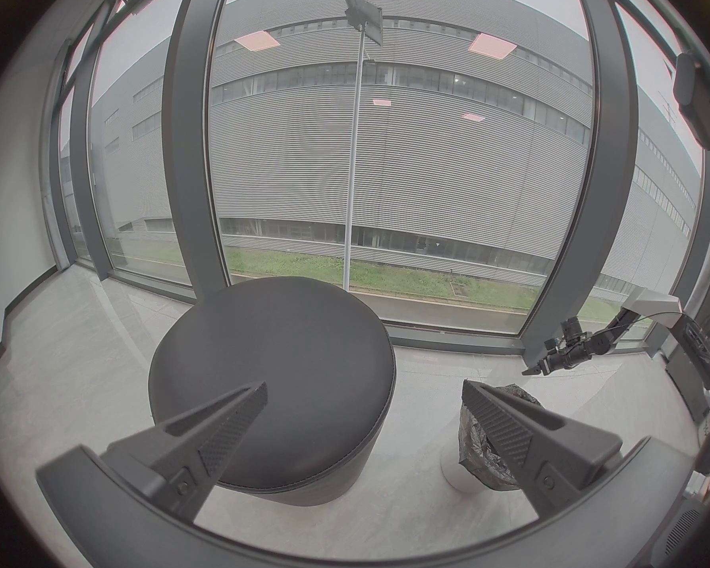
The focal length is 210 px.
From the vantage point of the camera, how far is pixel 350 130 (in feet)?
1.680

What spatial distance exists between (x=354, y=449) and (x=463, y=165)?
0.694 m

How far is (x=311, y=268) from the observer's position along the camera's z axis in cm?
76.8

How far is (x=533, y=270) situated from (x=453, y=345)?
0.437 meters

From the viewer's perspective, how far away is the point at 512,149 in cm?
45.3

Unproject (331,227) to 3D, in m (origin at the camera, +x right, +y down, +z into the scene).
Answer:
(-0.078, -0.190, 0.675)

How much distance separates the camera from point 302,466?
0.408 ft

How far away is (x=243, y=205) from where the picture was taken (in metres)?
0.664

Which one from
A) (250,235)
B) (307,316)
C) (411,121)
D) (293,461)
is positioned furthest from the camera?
(250,235)

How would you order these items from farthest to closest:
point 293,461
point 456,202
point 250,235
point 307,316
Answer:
point 250,235, point 456,202, point 307,316, point 293,461

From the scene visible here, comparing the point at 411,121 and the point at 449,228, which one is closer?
the point at 411,121

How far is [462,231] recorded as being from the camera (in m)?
0.616

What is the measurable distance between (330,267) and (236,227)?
1.298 feet

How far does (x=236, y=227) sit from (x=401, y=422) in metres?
0.879

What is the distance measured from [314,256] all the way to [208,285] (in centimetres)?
45.9

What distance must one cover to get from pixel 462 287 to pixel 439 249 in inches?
7.30

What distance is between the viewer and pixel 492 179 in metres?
0.514

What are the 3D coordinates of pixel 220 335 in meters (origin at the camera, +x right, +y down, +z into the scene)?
(-0.162, 0.062, 0.219)

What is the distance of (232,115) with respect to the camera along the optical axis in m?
0.502

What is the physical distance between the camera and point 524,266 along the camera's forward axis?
0.632 m

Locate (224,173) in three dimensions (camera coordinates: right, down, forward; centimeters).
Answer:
(-46.8, -39.1, 60.6)

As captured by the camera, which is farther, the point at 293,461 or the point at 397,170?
the point at 397,170

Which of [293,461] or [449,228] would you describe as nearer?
[293,461]
